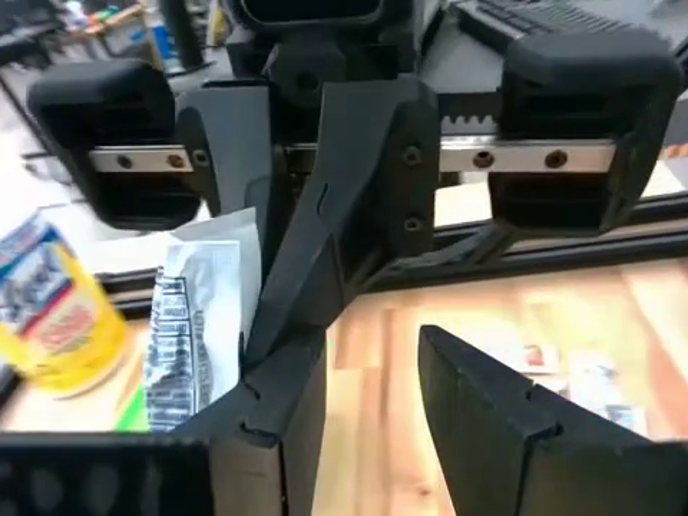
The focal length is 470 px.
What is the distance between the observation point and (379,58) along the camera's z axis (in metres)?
0.141

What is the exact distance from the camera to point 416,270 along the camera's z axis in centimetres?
46.7

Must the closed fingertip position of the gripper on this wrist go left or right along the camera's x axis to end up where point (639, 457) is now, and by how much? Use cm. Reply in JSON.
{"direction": "right", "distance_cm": 2.1}

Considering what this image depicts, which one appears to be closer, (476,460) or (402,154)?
(476,460)

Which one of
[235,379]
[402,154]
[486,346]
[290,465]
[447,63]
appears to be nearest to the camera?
[290,465]

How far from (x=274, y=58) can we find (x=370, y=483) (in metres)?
0.293

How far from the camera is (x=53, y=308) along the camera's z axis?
417 mm

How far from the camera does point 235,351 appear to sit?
0.095m

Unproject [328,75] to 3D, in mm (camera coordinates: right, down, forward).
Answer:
(-5, -54, 136)

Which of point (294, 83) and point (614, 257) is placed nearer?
point (294, 83)

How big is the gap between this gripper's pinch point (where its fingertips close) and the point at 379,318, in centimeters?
34.7

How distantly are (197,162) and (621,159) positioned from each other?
0.402 feet

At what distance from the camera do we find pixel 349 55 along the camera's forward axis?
5.42 inches

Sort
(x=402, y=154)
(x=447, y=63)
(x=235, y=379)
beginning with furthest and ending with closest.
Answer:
(x=447, y=63)
(x=402, y=154)
(x=235, y=379)

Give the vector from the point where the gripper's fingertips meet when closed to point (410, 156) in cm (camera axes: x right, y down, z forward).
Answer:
(1.1, -4.7, 1.6)

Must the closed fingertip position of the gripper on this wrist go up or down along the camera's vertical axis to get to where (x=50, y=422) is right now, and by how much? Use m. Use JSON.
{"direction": "down", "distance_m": 0.143}

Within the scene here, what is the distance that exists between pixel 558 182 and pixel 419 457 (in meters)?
0.250

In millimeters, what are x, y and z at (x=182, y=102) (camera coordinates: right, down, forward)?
(-45, -44, 128)

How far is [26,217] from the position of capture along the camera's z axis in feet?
1.276

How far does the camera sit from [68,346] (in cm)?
43.5

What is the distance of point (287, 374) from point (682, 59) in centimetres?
38.0

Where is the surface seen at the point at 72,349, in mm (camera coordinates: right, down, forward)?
(-264, 88, 438)

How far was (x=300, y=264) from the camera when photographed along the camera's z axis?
10.5 centimetres

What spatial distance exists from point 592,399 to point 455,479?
29.7cm

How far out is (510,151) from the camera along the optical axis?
0.446 ft

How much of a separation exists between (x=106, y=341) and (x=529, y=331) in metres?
0.409
